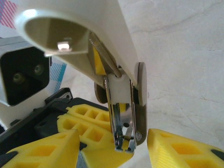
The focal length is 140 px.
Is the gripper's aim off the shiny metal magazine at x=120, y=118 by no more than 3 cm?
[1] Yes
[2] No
[1] Yes
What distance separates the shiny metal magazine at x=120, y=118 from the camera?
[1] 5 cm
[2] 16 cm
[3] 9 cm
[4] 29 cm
[3] 9 cm
